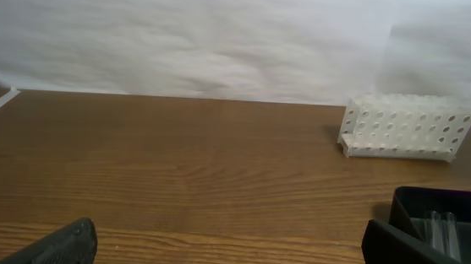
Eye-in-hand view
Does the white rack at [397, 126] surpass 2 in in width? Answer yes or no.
yes
